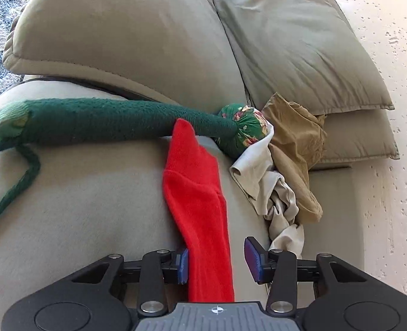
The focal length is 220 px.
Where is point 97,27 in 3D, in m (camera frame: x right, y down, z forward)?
(-0.084, -0.111, 0.134)

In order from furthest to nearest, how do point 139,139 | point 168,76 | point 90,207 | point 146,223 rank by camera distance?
1. point 168,76
2. point 139,139
3. point 146,223
4. point 90,207

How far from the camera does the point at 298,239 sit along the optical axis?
1.208ft

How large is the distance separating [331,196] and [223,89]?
1.545 ft

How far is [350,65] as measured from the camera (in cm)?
42.2

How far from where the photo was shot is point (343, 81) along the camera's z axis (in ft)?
1.386

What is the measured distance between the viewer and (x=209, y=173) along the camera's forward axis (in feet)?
0.652

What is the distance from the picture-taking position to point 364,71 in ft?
1.401

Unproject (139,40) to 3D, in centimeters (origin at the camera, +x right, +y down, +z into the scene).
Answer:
(-5.8, -11.2, 16.9)

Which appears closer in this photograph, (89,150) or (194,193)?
(89,150)

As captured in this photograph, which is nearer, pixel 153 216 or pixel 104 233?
pixel 104 233

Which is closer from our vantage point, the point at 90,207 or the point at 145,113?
the point at 90,207

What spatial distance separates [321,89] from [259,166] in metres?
0.264

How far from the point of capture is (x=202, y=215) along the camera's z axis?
6.80 inches

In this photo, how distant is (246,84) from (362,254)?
598mm

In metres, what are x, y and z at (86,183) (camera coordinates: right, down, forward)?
(-0.062, 0.008, 0.104)

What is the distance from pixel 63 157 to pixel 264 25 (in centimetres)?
50.5

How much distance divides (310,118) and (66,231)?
463 millimetres

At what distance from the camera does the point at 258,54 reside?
0.413 metres

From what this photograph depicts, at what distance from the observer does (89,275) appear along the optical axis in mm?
78

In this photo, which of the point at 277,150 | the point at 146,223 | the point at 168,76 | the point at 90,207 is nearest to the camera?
the point at 90,207

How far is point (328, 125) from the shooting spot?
1.641 ft

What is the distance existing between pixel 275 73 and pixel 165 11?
28.1cm
